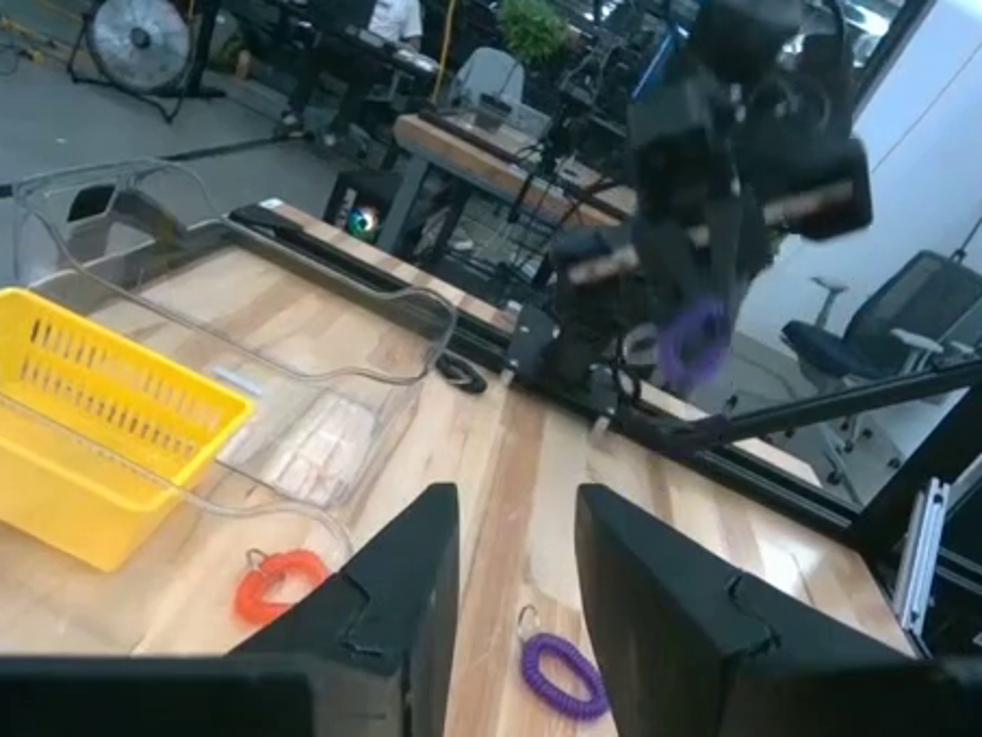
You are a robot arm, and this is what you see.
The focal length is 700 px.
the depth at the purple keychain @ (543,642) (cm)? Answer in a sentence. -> Relative to the camera, the purple keychain @ (543,642) sits at a depth of 41.3 centimeters.
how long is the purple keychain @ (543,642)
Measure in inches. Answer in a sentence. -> The true length of the purple keychain @ (543,642), not its pixel size, is 2.5 inches.
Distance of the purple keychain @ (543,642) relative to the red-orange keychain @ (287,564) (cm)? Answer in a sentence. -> The segment joining the red-orange keychain @ (287,564) and the purple keychain @ (543,642) has a length of 15.6 centimeters.
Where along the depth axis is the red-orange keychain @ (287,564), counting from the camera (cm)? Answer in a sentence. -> Seen from the camera, the red-orange keychain @ (287,564) lies at a depth of 37.7 centimeters.
